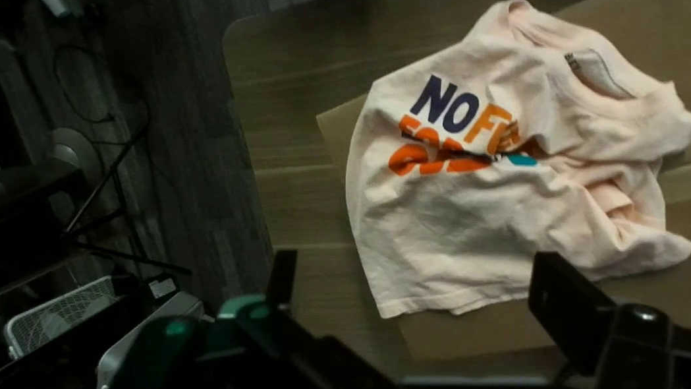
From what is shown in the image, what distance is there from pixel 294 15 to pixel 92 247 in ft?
4.977

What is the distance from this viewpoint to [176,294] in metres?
2.234

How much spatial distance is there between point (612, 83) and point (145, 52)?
179.9 cm

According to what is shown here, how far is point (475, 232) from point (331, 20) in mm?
463

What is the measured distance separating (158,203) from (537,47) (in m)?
1.952

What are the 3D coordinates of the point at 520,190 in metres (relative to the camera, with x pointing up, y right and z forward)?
(0.003, 0.177, 0.498)

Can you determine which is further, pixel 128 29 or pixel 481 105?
pixel 128 29

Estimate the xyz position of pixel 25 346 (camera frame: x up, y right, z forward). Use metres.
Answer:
(-0.699, -1.472, 2.154)

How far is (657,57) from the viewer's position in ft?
1.512

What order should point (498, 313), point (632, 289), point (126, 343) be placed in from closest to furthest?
point (632, 289)
point (498, 313)
point (126, 343)

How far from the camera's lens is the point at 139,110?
77.84 inches

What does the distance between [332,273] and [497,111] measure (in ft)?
1.992

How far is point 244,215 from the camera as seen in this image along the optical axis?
1989mm

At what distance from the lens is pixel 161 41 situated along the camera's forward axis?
72.06 inches

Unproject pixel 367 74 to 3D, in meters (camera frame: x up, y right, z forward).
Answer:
(0.205, 0.037, 0.829)

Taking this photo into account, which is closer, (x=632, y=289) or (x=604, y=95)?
(x=604, y=95)

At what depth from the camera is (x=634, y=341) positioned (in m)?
0.102

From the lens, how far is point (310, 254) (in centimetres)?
99.9

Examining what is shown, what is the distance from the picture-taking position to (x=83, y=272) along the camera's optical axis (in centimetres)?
255.3

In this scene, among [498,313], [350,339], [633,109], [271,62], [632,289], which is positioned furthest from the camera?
[350,339]

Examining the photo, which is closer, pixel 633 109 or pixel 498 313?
pixel 633 109

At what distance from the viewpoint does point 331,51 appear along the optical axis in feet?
2.743

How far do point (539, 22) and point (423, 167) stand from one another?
6.98 inches
